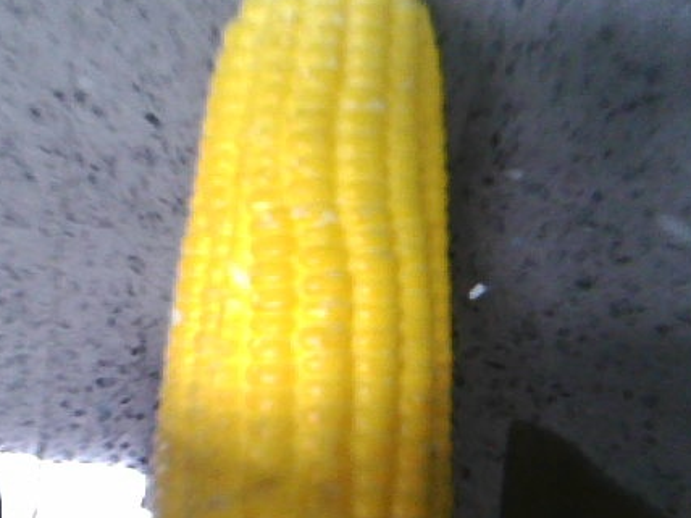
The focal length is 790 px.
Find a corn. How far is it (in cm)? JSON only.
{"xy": [302, 362], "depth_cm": 11.8}
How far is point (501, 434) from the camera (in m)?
0.155
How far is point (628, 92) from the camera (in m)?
0.155
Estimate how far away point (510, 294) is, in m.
0.156
